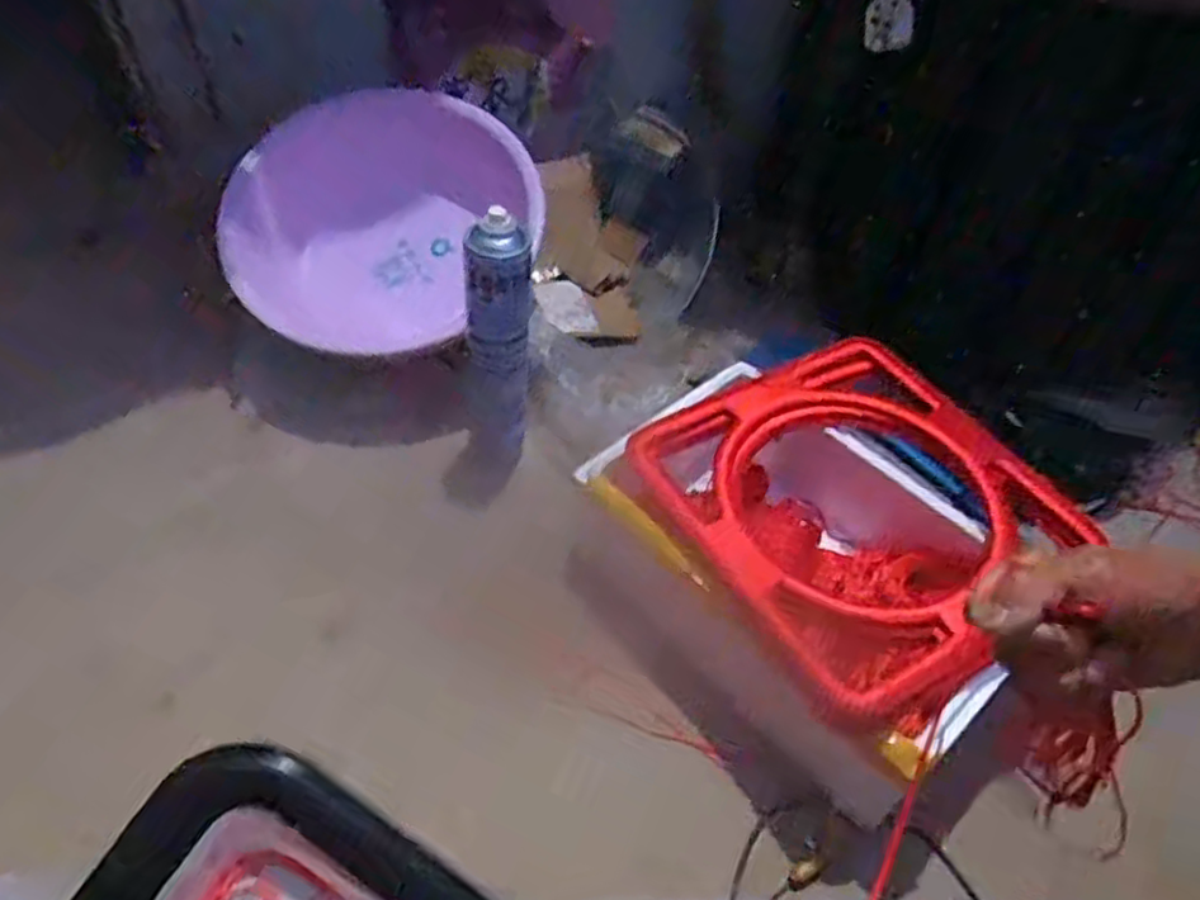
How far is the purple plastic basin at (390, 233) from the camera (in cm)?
110.5
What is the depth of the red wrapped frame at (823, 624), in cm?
79.3
